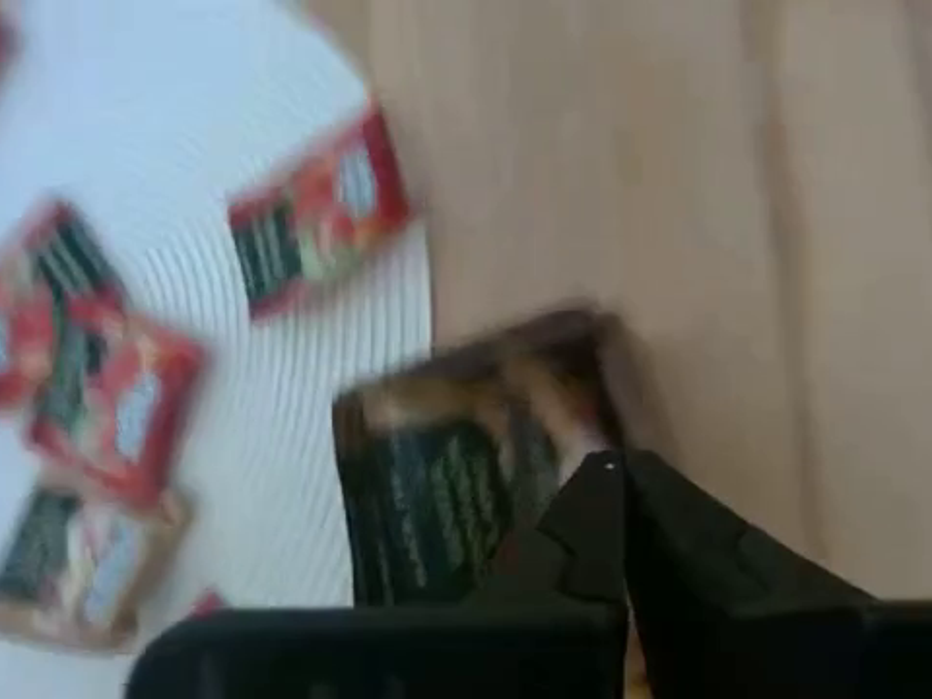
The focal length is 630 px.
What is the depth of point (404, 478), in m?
0.139
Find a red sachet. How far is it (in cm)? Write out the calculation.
Location: (313, 220)
Edges: (241, 270), (397, 165)
Size in pixels = sqrt((397 - 241)**2 + (270 - 165)**2) = 188 px
True size ~ 7.2 cm
Distance from the camera = focal length * true size / size in pixels = 630 * 7.2 / 188 = 24.1 cm
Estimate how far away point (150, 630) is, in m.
0.227
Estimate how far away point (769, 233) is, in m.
0.193
